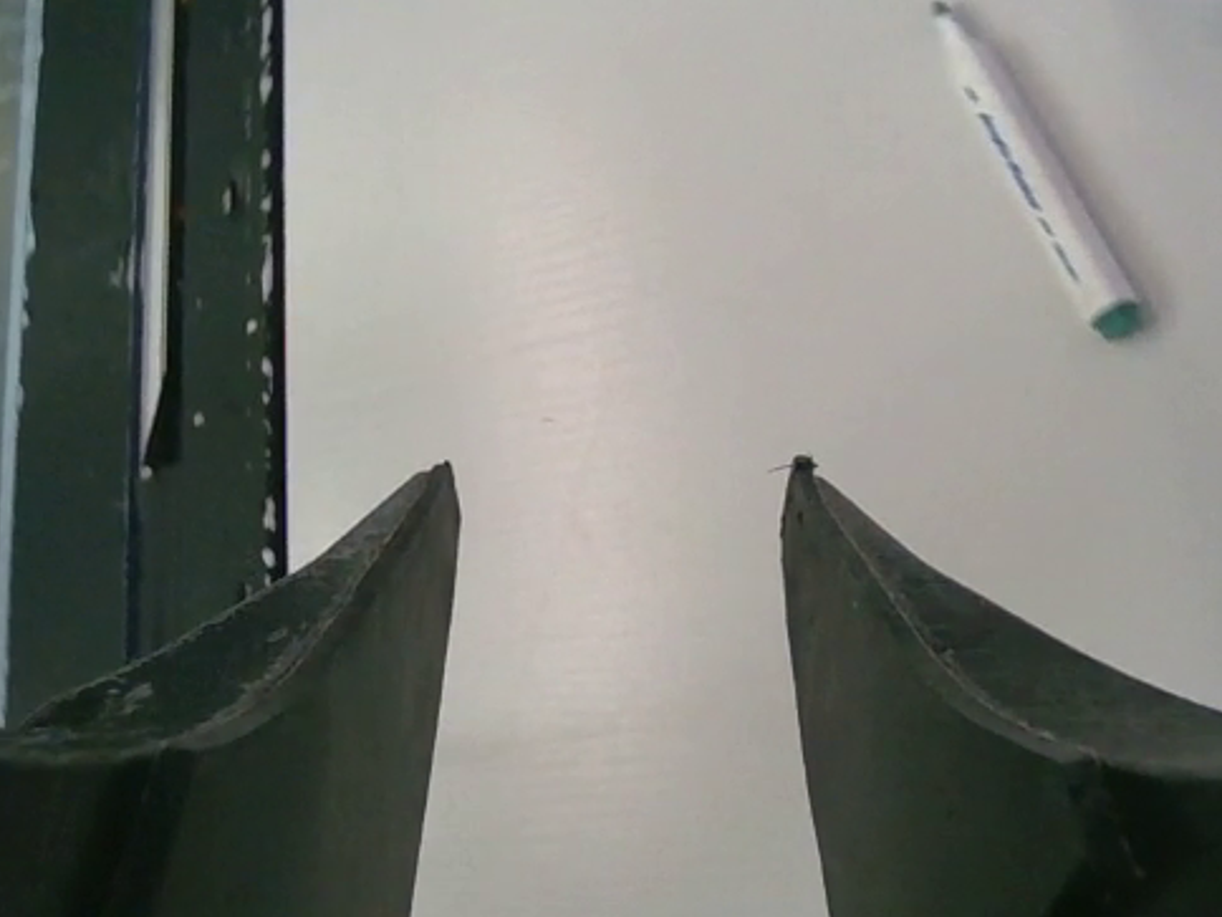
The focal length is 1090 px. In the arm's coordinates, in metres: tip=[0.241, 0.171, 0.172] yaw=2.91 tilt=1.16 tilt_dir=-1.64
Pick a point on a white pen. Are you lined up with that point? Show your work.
White pen: at (1099, 289)
Where the gripper would land if lowered straight down: (828, 569)
Gap right in the image: about 0.074 m
Gap up in the image: about 0.069 m
Image right, in the arm's axes = (cos(yaw), sin(yaw)) = (cos(2.91), sin(2.91)) = (-0.973, 0.230)
Image up, in the arm's axes = (-sin(yaw), cos(yaw)) = (-0.230, -0.973)
Move = gap right * image right + gap up * image up = 0.074 * (-0.973, 0.230) + 0.069 * (-0.230, -0.973) = (-0.088, -0.050) m
New position = tip + move = (0.241, 0.171) + (-0.088, -0.050) = (0.153, 0.121) m
Distance to move = sqrt((-0.088)^2 + (-0.050)^2) = 0.101 m
Lined up (within 0.02 m)? 0.101 >= 0.02, so no
